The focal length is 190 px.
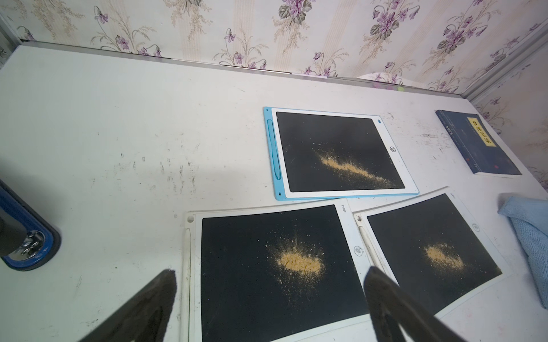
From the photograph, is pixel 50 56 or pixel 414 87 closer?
pixel 50 56

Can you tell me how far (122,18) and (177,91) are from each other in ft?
0.526

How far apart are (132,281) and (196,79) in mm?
335

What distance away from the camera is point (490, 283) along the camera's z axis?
307mm

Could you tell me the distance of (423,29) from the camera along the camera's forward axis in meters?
0.479

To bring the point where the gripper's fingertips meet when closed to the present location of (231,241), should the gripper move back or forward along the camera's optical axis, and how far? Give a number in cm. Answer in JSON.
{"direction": "forward", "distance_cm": 15.7}

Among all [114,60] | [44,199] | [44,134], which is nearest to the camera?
[44,199]

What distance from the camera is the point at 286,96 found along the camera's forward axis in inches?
16.59

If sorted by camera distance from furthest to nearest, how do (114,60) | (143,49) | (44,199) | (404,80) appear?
(404,80), (143,49), (114,60), (44,199)

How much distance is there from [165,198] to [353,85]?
53.0cm

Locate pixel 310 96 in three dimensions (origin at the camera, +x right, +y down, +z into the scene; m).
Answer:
(0.090, -0.155, 0.439)

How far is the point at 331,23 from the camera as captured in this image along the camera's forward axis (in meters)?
0.432

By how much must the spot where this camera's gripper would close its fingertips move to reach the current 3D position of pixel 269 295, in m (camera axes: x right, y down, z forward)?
(-0.002, 0.094, 0.137)

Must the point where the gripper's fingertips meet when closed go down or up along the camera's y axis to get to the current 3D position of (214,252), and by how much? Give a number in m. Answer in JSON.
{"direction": "down", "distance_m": 0.048}

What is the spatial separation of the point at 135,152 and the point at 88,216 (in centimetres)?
9.6

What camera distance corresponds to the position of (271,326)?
0.218 metres

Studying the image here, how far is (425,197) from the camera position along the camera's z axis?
1.200 ft

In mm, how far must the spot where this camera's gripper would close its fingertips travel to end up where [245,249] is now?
167

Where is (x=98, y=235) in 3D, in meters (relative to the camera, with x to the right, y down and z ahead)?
(-0.202, 0.074, 0.225)

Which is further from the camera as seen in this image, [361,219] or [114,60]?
[114,60]

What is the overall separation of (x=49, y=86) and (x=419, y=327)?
1.655 ft

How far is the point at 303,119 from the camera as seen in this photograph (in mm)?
394

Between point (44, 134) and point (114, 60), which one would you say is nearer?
point (44, 134)

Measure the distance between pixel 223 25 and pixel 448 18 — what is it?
1.768ft

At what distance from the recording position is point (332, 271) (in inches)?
10.29

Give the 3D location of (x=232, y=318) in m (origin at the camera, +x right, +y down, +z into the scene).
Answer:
(-0.043, 0.157, 0.214)

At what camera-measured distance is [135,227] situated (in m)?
0.238
